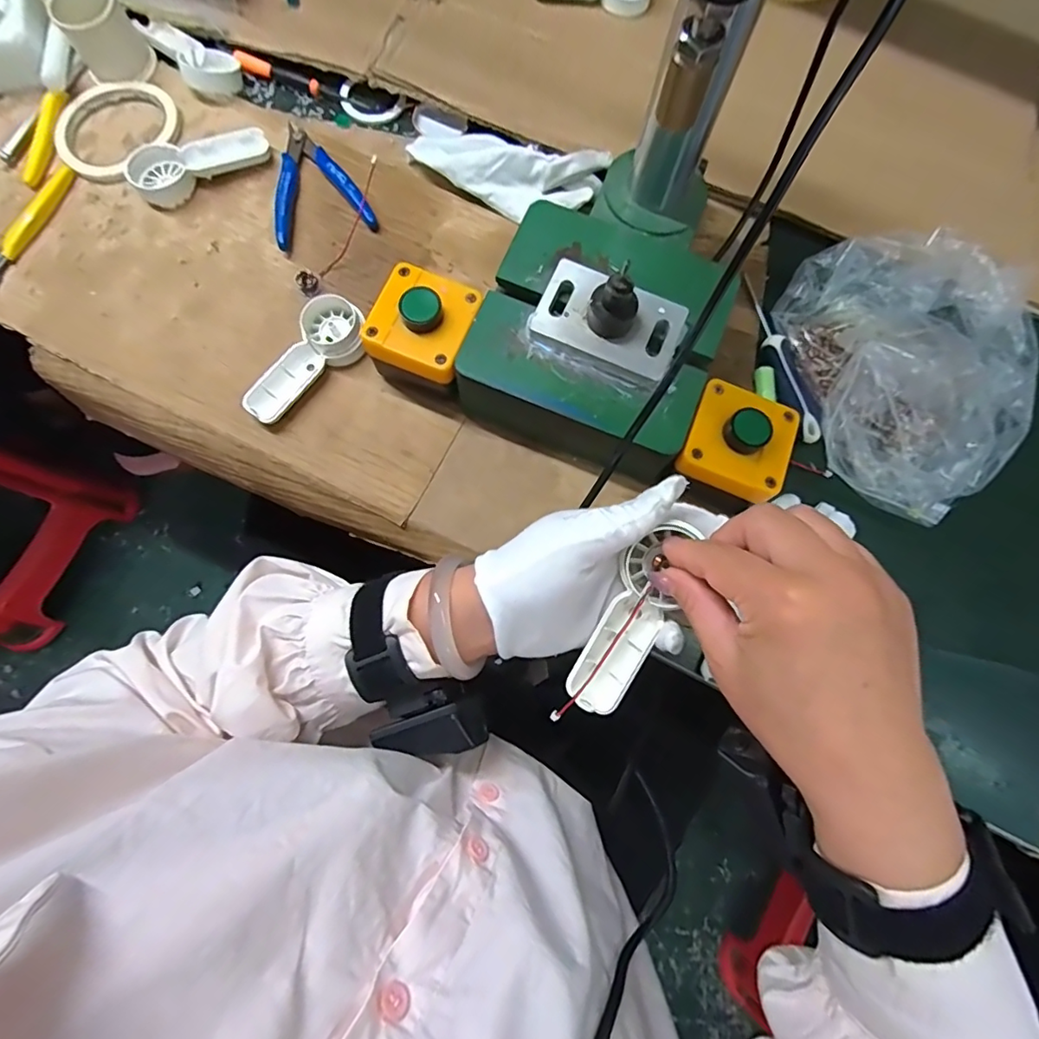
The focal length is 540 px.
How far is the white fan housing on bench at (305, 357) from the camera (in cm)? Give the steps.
Opposite edges: (350, 301), (267, 425)
Actual size: about 11.3 cm
Size in pixels = sqrt((350 - 267)^2 + (425 - 301)^2) = 149 px
Depth = focal length * actual size / size in pixels = 540 * 11.3 / 149 = 41.0 cm
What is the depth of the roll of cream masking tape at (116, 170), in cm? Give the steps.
Opposite edges: (54, 132), (180, 132)
Actual size: about 10.6 cm
Size in pixels = 180 - 54 = 126 px
Depth = focal length * actual size / size in pixels = 540 * 10.6 / 126 = 45.4 cm
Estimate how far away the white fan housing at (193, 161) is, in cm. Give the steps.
Opposite edges: (135, 189), (257, 127)
Actual size: about 11.2 cm
Size in pixels = sqrt((257 - 135)^2 + (189 - 127)^2) = 137 px
Depth = focal length * actual size / size in pixels = 540 * 11.2 / 137 = 44.1 cm
